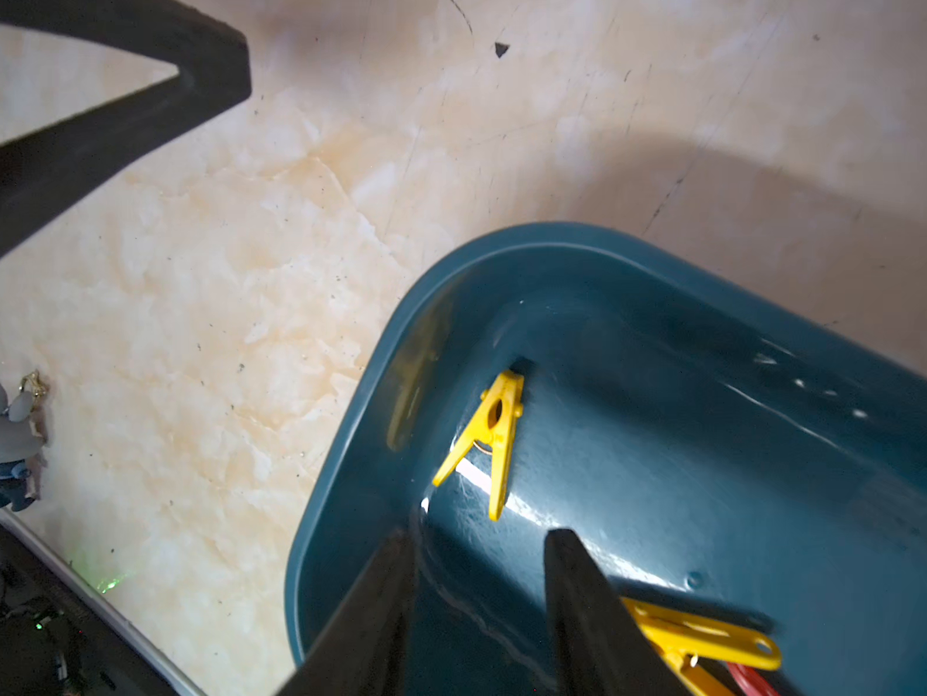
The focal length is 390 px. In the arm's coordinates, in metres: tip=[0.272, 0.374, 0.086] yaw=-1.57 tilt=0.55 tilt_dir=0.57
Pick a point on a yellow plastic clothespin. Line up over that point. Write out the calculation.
Yellow plastic clothespin: at (683, 636)
Where the gripper would land: (528, 471)
Error right in the image ≈ 0.056 m
Error up in the image ≈ -0.046 m
Image right, in the arm's axes = (cos(yaw), sin(yaw)) = (cos(-1.57), sin(-1.57)) = (0.001, -1.000)
Image up, in the arm's axes = (-sin(yaw), cos(yaw)) = (1.000, 0.001)
Move = error right × image right + error up × image up = 0.056 × (0.001, -1.000) + (-0.046) × (1.000, 0.001) = (-0.046, -0.056) m
Goal = tip + move = (0.272, 0.374) + (-0.046, -0.056) = (0.226, 0.318) m
Distance to move = √((-0.046)² + (-0.056)²) = 0.072 m
Lined up already (within 0.02 m)? 0.072 ≥ 0.02, so no
